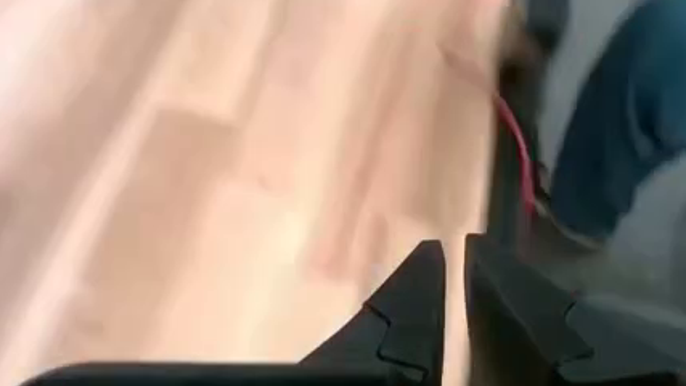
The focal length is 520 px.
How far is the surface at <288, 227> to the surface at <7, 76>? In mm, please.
approximately 183 mm
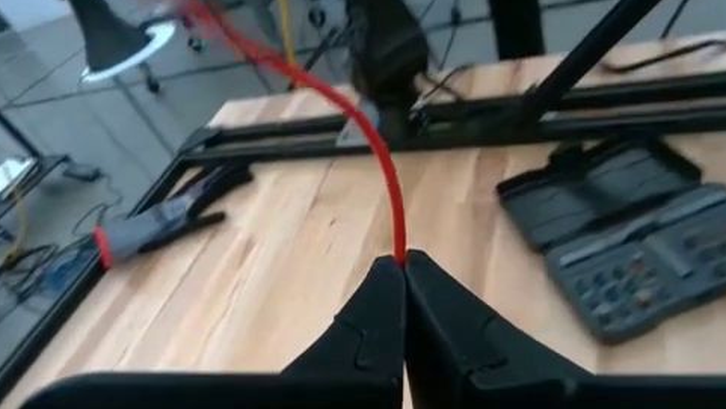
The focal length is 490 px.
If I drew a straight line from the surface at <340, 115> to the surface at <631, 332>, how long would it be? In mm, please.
approximately 464 mm
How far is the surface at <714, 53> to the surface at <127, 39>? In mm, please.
approximately 1902 mm
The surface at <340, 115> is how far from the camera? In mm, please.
approximately 692 mm
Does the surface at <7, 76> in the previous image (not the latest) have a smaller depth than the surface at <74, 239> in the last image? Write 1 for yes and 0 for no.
1
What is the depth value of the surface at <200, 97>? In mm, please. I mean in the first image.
approximately 298 mm
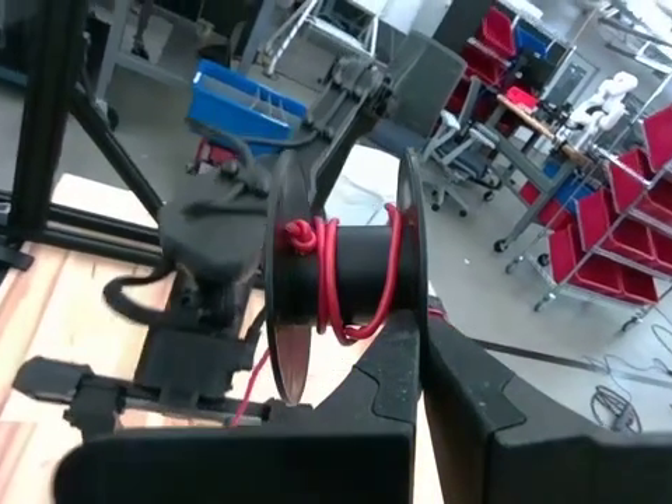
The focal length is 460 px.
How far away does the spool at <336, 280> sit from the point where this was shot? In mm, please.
approximately 126 mm
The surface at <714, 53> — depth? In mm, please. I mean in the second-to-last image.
approximately 533 mm
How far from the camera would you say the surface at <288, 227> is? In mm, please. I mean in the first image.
approximately 266 mm
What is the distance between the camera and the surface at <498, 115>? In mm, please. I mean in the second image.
approximately 554 mm
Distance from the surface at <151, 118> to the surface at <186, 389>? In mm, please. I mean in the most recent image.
approximately 2754 mm
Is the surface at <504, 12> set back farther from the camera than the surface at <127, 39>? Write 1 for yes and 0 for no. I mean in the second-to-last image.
0
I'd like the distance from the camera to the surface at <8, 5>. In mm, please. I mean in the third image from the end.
approximately 327 mm
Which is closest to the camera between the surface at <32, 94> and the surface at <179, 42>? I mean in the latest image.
the surface at <32, 94>
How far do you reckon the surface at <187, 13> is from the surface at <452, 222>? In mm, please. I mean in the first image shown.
approximately 203 mm
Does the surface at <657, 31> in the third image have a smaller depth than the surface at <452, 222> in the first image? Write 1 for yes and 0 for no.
0
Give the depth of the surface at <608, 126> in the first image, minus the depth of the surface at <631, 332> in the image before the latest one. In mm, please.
231 mm
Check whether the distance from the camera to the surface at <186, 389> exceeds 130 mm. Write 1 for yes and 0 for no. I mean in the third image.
1
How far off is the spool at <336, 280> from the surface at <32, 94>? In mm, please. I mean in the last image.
approximately 566 mm
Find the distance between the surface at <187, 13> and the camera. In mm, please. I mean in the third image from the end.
approximately 322 mm
